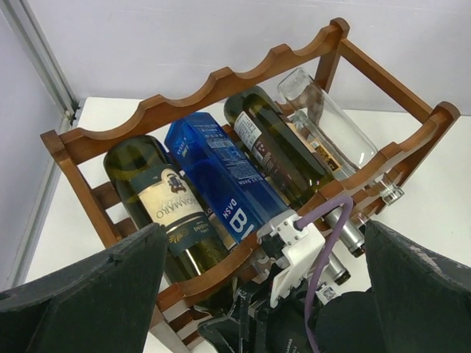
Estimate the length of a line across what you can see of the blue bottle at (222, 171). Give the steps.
Real span ≈ 7.4 cm
Edges: (198, 190), (244, 155)
Span in the image = √((244 − 198)² + (190 − 155)²) = 58 px
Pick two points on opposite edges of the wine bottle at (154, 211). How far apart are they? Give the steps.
Real span ≈ 7.2 cm
Edges: (135, 223), (190, 190)
Span in the image = √((190 − 135)² + (223 − 190)²) = 64 px
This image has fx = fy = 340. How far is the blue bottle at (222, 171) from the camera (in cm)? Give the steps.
Distance from the camera = focal length × real span / span in the image = 340 × 7.4 / 58 = 43.4 cm
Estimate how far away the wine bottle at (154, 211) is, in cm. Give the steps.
Distance from the camera = focal length × real span / span in the image = 340 × 7.2 / 64 = 38.2 cm
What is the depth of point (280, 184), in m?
0.46
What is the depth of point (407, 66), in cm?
72.0
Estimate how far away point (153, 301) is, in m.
0.13
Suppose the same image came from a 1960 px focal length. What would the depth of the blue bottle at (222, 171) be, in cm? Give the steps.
Distance from the camera = focal length × real span / span in the image = 1960 × 7.4 / 58 = 250.1 cm
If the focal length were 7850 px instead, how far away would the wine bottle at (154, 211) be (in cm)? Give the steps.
Distance from the camera = focal length × real span / span in the image = 7850 × 7.2 / 64 = 883.1 cm
